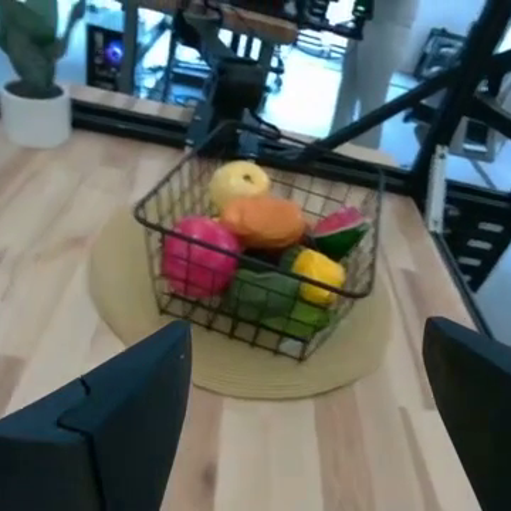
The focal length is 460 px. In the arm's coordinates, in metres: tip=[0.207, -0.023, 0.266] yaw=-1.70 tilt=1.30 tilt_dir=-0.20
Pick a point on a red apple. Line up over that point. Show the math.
Red apple: at (196, 267)
Going straight down, the gripper lands: below the image
Error right in the image: about -0.030 m
Error up in the image: about 0.272 m
Image right, in the arm's axes = (cos(yaw), sin(yaw)) = (cos(-1.70), sin(-1.70)) = (-0.129, -0.992)
Image up, in the arm's axes = (-sin(yaw), cos(yaw)) = (0.992, -0.129)
Move = error right * image right + error up * image up = -0.030 * (-0.129, -0.992) + 0.272 * (0.992, -0.129) = (0.274, -0.005) m
Goal = tip + move = (0.207, -0.023) + (0.274, -0.005) = (0.481, -0.028) m
Distance to move = sqrt(0.274^2 + (-0.005)^2) = 0.274 m
Lined up already (within 0.02 m)? 0.274 >= 0.02, so no
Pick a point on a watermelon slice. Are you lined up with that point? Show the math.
Watermelon slice: at (338, 232)
Going straight down, the gripper lands: below the image
Error right in the image: about 0.114 m
Error up in the image: about 0.355 m
Image right, in the arm's axes = (cos(yaw), sin(yaw)) = (cos(-1.70), sin(-1.70)) = (-0.129, -0.992)
Image up, in the arm's axes = (-sin(yaw), cos(yaw)) = (0.992, -0.129)
Move = error right * image right + error up * image up = 0.114 * (-0.129, -0.992) + 0.355 * (0.992, -0.129) = (0.337, -0.159) m
Goal = tip + move = (0.207, -0.023) + (0.337, -0.159) = (0.544, -0.182) m
Distance to move = sqrt(0.337^2 + (-0.159)^2) = 0.373 m
Lined up (within 0.02 m)? 0.373 >= 0.02, so no
